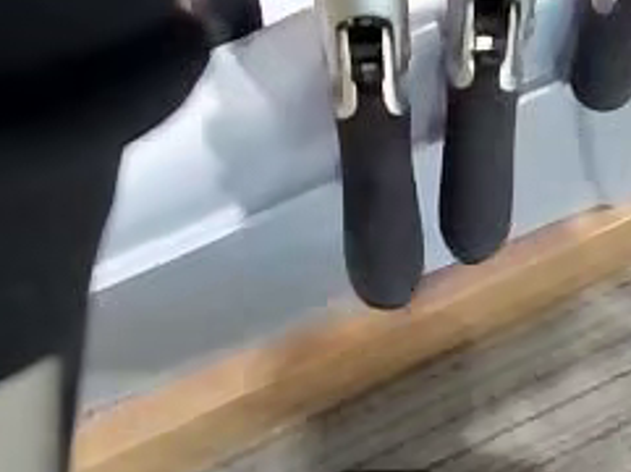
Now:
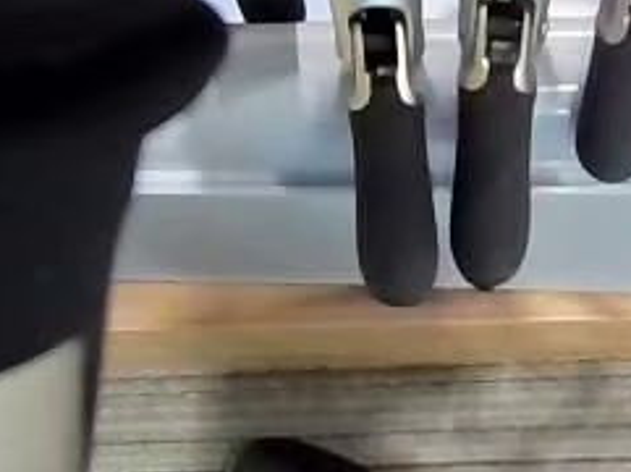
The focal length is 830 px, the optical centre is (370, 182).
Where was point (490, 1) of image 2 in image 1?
on the gripper
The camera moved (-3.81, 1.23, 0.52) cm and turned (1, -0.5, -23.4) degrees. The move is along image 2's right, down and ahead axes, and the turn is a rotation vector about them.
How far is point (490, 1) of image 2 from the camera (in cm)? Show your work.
In image 1: it moves with the camera, so can't triangulate
Depth ≈ 12.2 cm
